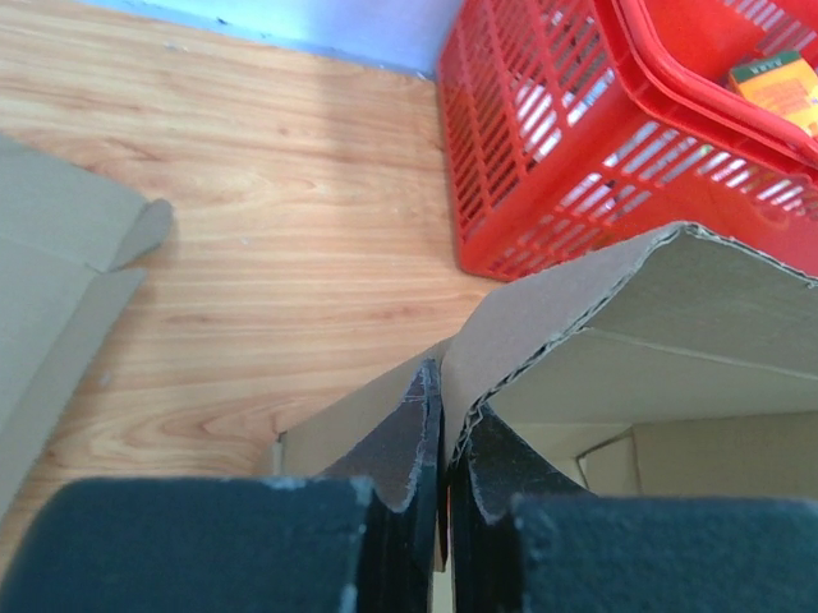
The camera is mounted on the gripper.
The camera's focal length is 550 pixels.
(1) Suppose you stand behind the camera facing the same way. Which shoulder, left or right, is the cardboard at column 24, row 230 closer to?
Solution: Left.
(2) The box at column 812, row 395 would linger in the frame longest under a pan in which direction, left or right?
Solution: Right.
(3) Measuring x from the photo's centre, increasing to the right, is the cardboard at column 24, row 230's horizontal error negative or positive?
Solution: Negative.
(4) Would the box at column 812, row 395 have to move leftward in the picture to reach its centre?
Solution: Yes.
